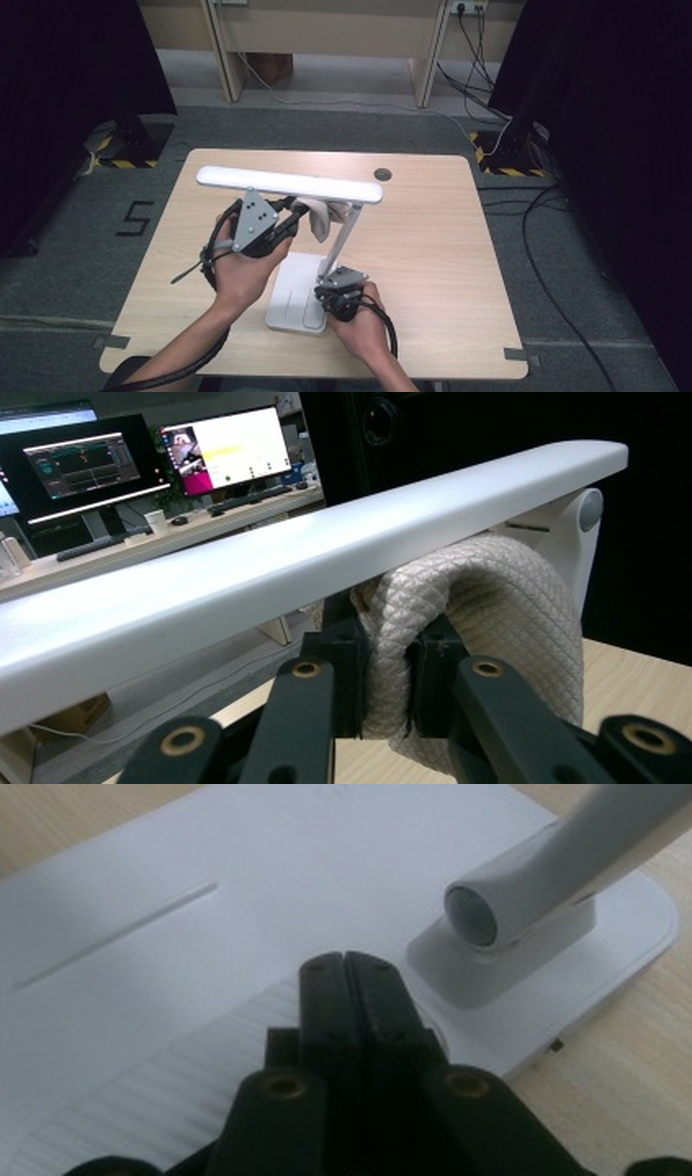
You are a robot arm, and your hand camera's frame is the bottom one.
Determine whether the lamp stem at (640, 797) is located at a distance greater than 4 cm from the camera. True or false?
Answer:
True.
Could you estimate how far the surface at (85, 800) is from the camera?
Answer:
17.7 cm.
Say the depth of the surface at (488, 1084).
Answer:
7.1 cm.
What's the spatial distance between the lamp stem at (640, 797) and the surface at (48, 1105)?
Answer:
11.7 cm.
For this photo, is the surface at (571, 1044) or the surface at (513, 1116) closer to the camera?
Answer:
The surface at (513, 1116).
Depth comparison between the surface at (456, 845) and the surface at (48, 1105): which is farther?
Answer:
The surface at (456, 845).
Any idea how far the surface at (571, 1044) is from the surface at (488, 1084)?
Answer:
7.9 cm.
